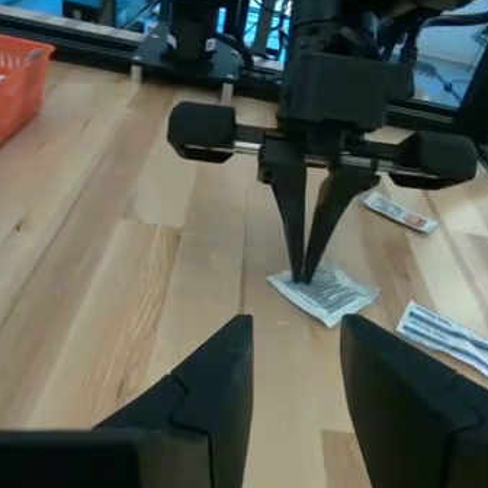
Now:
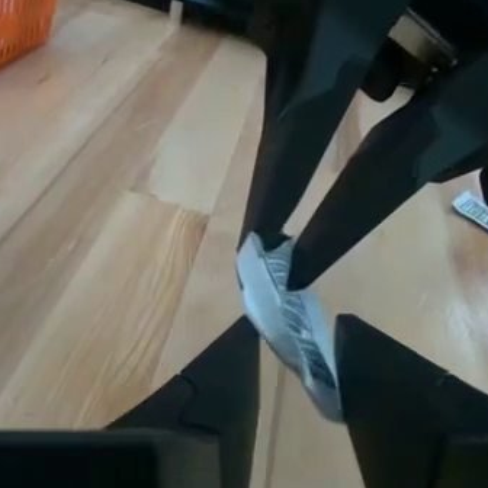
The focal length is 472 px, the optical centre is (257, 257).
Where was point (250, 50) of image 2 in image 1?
[200, 98]
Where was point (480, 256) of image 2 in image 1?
[384, 237]
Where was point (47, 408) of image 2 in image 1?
[92, 353]
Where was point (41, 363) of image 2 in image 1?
[83, 329]
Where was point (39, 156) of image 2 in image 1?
[53, 200]
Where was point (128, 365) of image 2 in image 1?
[139, 326]
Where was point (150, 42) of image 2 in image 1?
[119, 103]
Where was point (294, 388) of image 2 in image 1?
hidden
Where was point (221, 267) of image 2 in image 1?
[193, 262]
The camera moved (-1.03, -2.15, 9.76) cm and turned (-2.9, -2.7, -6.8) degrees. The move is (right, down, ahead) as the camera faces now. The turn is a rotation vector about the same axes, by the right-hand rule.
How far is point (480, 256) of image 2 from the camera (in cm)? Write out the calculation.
Match in image 1: (384, 237)
Lens distortion: small
Without the rotation = (384, 237) rotated by (2.9, 2.7, 6.8) degrees = (411, 229)
Shift in x = 411 − 480 = -69 px
Pixels from centre = 411 − 257 = 154 px
Depth = (focal length × move right − pixels from centre × move ahead) ÷ shift = (472 × (-1.03) − 154 × 9.76) ÷ (-69) = (-486.16 − 1503.04) ÷ (-69) = -1989.2 ÷ (-69) = 28.8 cm
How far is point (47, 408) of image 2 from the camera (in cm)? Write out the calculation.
Match in image 1: (92, 353)
Lens distortion: small
Without the rotation = (92, 353) rotated by (2.9, 2.7, 6.8) degrees = (109, 309)
Shift in y = 309 − 408 = -99 px
Pixels from centre = 309 − 257 = 52 px
Depth = (focal length × move down − pixels from centre × move ahead) ÷ shift = (472 × (-2.15) − 52 × 9.76) ÷ (-99) = (-1014.8 − 507.52) ÷ (-99) = -1522.32 ÷ (-99) = 15.4 cm
